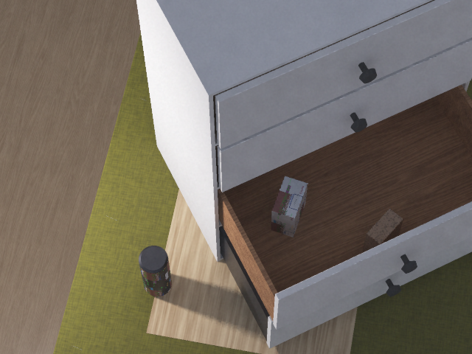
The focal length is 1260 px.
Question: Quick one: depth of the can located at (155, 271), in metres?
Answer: 2.24

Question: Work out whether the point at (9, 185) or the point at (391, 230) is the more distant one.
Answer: point at (9, 185)

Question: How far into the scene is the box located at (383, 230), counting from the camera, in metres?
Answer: 2.14

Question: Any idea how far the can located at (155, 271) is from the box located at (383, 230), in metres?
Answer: 0.41

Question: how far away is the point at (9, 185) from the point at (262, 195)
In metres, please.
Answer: 1.28

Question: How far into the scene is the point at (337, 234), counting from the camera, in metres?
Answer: 2.23

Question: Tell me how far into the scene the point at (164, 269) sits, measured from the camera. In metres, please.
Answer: 2.26

